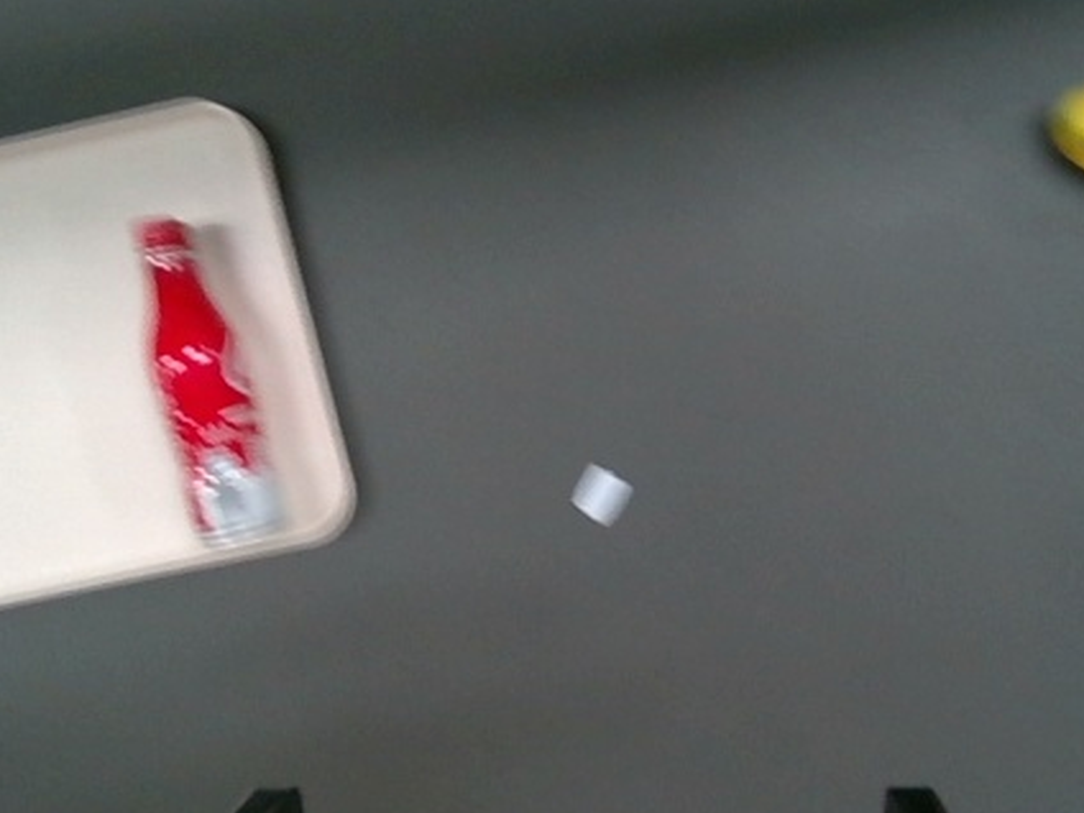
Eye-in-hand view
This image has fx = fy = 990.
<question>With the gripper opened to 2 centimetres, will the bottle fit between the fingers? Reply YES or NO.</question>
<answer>NO.</answer>
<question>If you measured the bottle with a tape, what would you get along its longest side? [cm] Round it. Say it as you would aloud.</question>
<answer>Twenty centimetres.</answer>
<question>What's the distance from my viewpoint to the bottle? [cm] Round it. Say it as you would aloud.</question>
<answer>Fifty-seven centimetres.</answer>
